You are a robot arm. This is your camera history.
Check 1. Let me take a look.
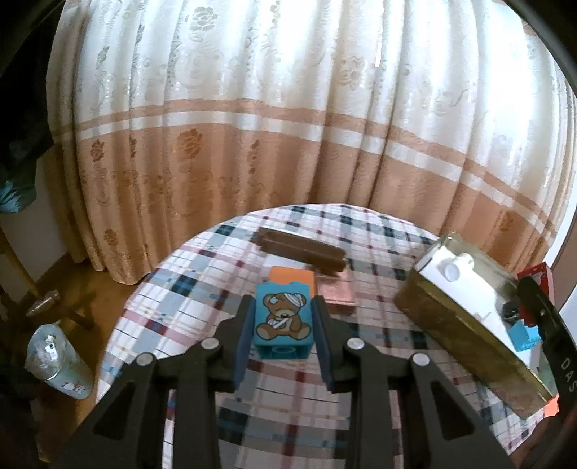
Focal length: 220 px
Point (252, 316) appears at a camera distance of 10.6 centimeters.
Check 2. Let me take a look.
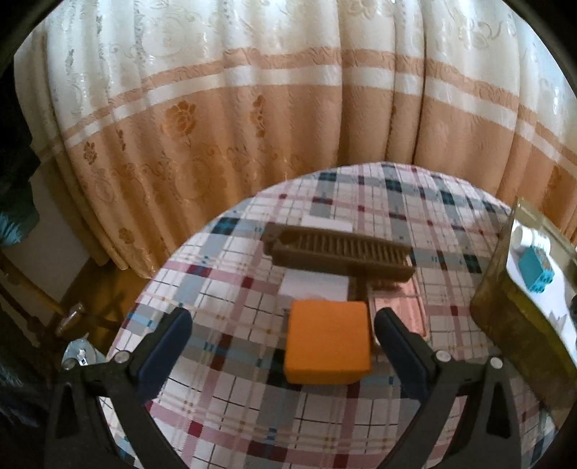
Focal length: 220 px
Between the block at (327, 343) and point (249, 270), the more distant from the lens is point (249, 270).
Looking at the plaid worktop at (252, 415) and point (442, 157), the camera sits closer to the plaid worktop at (252, 415).
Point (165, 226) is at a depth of 58.7 centimeters.
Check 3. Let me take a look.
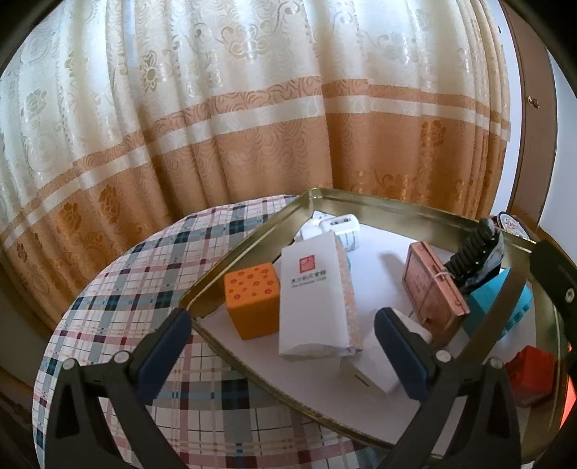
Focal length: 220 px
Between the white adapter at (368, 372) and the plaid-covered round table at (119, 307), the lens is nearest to the white adapter.
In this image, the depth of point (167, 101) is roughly 27.5 centimeters.
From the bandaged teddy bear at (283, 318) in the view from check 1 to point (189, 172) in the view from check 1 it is 51.8 centimeters.
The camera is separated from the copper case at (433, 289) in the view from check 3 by 12.2 centimeters.
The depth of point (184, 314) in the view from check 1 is 17.3 centimeters.
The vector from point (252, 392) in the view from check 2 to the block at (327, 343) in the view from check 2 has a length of 5.6 centimeters.
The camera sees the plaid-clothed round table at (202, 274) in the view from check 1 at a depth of 21.5 centimeters.
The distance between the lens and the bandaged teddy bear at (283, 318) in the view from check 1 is 10.7 centimeters.
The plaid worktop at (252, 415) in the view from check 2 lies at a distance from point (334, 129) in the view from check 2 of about 36.6 centimeters.
